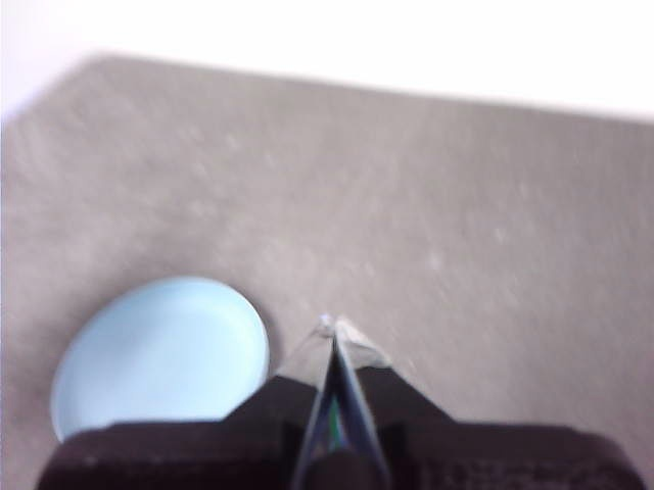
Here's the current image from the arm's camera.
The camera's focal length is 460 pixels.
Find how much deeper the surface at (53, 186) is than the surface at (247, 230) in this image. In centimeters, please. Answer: The extra depth of the surface at (53, 186) over the surface at (247, 230) is 9.3 centimeters.
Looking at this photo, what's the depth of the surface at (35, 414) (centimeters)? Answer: In camera coordinates, the surface at (35, 414) has a depth of 44.0 centimeters.
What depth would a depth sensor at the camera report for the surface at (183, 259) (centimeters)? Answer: From the lens, the surface at (183, 259) is about 55.7 centimeters away.
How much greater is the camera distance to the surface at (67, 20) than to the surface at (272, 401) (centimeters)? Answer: Relative to the camera, the surface at (67, 20) is deeper than the surface at (272, 401) by 79.6 centimeters.
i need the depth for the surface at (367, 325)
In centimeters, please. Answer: The depth of the surface at (367, 325) is 47.5 centimeters.
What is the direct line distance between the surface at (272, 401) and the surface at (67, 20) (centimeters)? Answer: A string stretched from the surface at (272, 401) to the surface at (67, 20) would measure 104.4 centimeters.
